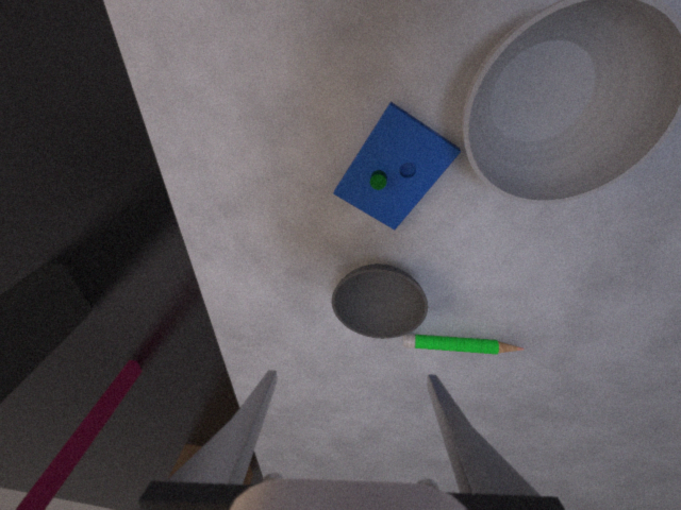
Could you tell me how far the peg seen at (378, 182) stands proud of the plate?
1 cm
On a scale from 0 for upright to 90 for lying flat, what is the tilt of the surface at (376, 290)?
90°
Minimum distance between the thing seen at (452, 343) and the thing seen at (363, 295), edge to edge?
3 cm
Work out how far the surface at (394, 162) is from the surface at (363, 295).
15 cm
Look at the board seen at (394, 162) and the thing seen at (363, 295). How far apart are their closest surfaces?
3 cm
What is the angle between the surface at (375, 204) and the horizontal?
0°
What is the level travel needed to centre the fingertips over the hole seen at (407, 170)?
3 cm
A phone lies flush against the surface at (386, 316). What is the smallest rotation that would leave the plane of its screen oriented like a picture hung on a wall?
39°
